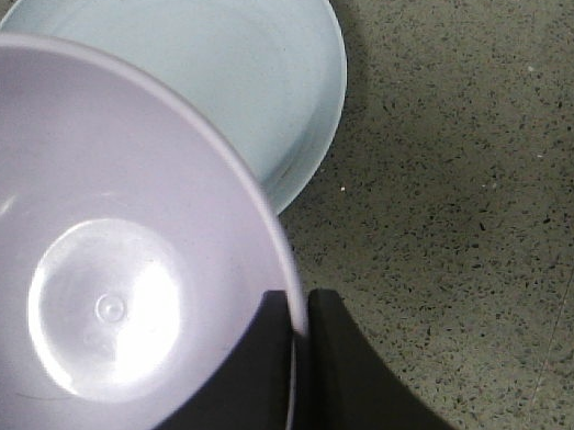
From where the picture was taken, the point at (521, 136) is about 297 millimeters away.
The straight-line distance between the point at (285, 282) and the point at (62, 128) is 74 millimeters.
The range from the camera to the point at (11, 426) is 153 millimeters.
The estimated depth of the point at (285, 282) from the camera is 112 millimeters.
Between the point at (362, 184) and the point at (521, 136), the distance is 91 millimeters.
